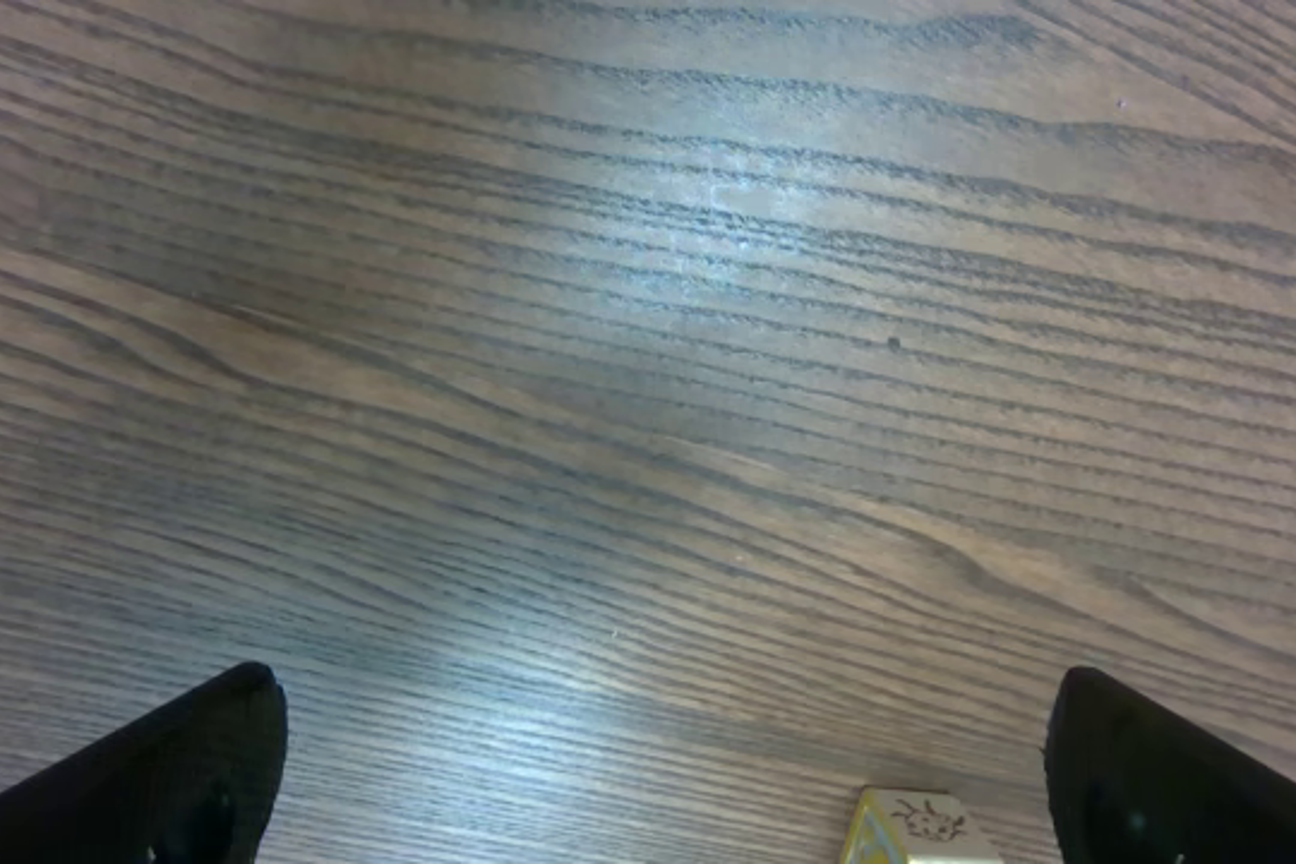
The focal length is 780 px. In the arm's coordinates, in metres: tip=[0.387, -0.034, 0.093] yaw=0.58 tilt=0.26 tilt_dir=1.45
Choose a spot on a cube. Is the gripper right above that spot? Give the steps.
Cube: at (910, 826)
Spot straight below the gripper: (583, 467)
Error right in the image ~ 0.091 m
Error up in the image ~ -0.106 m
Image right, in the arm's axes = (cos(yaw), sin(yaw)) = (cos(0.58), sin(0.58)) = (0.836, 0.548)
Image up, in the arm's axes = (-sin(yaw), cos(yaw)) = (-0.548, 0.836)
Move = error right * image right + error up * image up = 0.091 * (0.836, 0.548) + (-0.106) * (-0.548, 0.836) = (0.134, -0.039) m
Goal = tip + move = (0.387, -0.034) + (0.134, -0.039) = (0.521, -0.073) m
Distance to move = sqrt(0.134**2 + (-0.039)**2) = 0.140 m
Lined up (within 0.02 m)? 0.140 >= 0.02, so no
